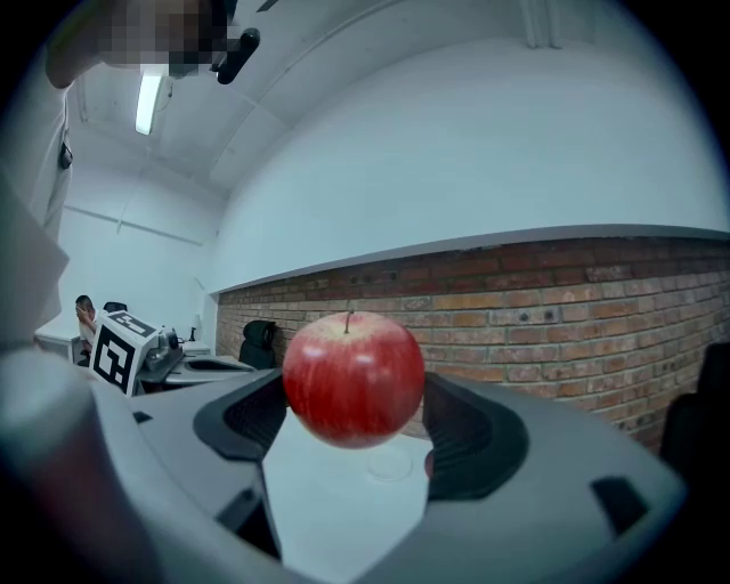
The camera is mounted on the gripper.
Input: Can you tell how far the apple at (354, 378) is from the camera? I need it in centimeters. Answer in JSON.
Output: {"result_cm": 6.0}
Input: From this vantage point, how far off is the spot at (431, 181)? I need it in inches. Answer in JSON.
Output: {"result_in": 19.5}
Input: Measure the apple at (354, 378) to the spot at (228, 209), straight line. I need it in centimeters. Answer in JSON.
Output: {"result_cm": 280.2}
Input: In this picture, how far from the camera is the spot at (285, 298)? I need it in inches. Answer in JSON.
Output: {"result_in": 41.1}
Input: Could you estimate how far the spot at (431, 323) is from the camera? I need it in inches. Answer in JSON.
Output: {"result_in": 22.5}
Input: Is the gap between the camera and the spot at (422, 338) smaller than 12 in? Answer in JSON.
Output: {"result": false}
